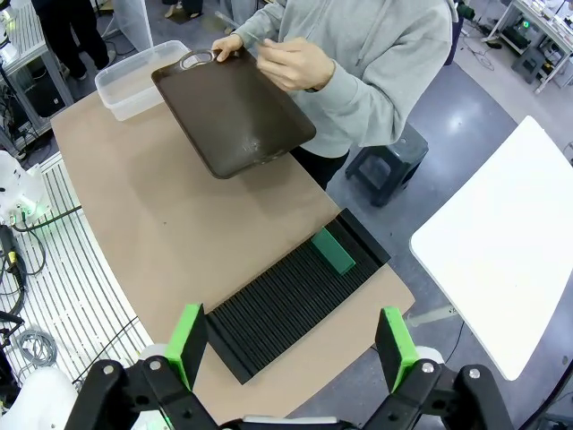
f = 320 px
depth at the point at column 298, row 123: 0.764m
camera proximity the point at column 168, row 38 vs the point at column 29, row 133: The point at column 29, row 133
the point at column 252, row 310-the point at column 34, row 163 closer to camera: The point at column 252, row 310
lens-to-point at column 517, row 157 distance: 1.095m
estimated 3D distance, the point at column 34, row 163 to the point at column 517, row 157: 2.782m
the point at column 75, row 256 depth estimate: 0.860m
